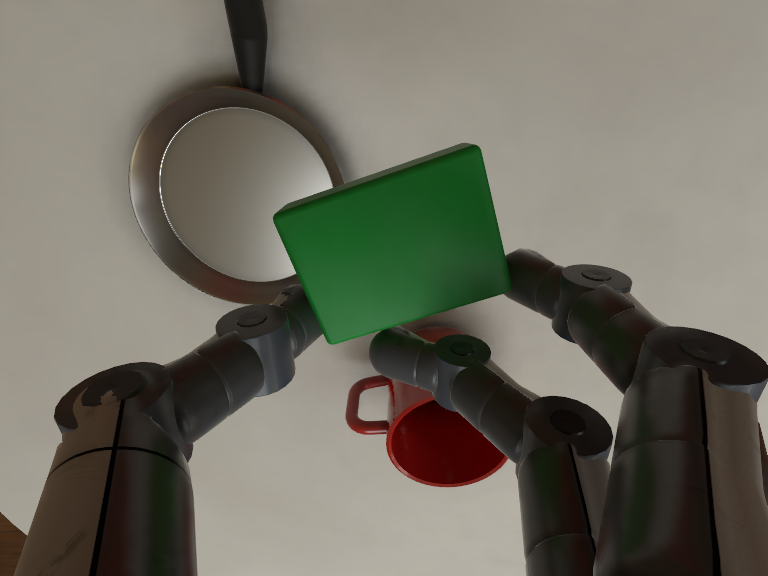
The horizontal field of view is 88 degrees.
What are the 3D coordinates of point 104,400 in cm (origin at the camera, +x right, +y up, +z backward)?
(-5.3, -2.1, -7.4)

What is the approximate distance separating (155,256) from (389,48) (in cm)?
26.1

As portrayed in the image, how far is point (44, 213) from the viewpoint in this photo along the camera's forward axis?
335mm

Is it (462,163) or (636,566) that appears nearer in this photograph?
(636,566)

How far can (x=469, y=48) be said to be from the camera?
0.278 meters

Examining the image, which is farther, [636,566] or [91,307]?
[91,307]

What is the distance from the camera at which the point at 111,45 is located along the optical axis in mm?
281

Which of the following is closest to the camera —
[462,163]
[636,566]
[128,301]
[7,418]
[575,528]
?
[636,566]

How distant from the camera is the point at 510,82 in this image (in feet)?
0.941

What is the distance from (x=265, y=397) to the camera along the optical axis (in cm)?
42.0

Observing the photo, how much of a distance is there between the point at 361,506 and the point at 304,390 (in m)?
0.192

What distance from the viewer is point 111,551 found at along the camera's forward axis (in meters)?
0.050

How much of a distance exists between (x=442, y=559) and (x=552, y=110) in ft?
1.845

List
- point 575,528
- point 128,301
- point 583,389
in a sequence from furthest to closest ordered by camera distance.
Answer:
point 583,389 > point 128,301 > point 575,528

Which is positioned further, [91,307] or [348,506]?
[348,506]

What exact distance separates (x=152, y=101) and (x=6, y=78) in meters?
0.106

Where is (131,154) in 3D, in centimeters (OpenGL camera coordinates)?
(-18.5, 9.8, -29.0)

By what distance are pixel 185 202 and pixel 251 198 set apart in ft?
0.181

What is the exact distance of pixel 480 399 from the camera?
0.321 ft

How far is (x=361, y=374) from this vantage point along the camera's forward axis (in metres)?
0.404

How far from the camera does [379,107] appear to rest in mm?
295

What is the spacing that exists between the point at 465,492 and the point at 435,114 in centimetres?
42.6

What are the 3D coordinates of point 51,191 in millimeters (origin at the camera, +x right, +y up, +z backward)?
(-275, 80, -327)
